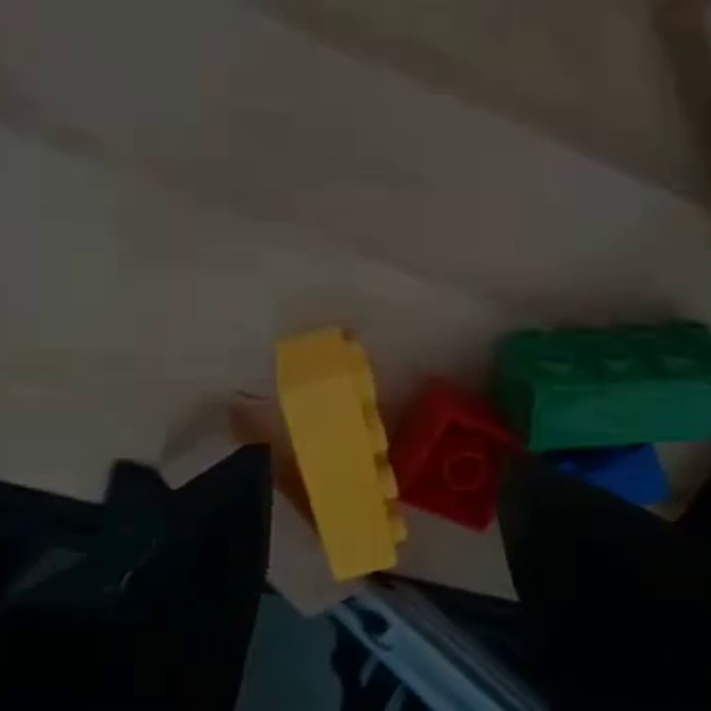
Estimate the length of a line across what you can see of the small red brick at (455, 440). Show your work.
Actual size ≈ 3.6 cm
Edges: (430, 512), (473, 393)
Size in the image = √((473 - 430)² + (512 - 393)²) = 127 px
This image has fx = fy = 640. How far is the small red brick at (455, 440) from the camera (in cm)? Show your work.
Distance from the camera = focal length × actual size / size in the image = 640 × 3.6 / 127 = 18.1 cm
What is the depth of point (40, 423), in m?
0.19
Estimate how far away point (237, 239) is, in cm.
16.8
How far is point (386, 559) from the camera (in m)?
0.17
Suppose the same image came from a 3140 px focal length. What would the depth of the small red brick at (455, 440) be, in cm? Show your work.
Distance from the camera = focal length × actual size / size in the image = 3140 × 3.6 / 127 = 89.0 cm
